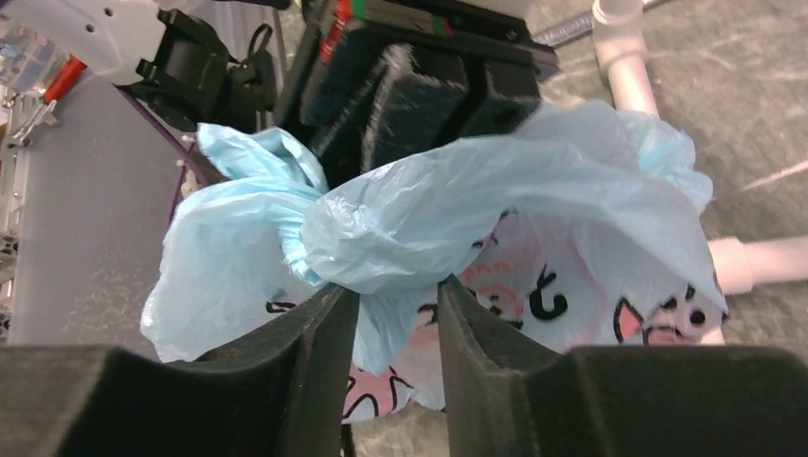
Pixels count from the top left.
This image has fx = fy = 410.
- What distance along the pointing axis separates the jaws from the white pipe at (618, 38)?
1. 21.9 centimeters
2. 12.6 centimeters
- 1.
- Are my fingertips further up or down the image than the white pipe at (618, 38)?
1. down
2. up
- 1.
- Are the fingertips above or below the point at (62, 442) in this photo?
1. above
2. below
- 1.
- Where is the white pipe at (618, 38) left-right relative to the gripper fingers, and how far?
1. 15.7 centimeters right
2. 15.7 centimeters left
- 1.
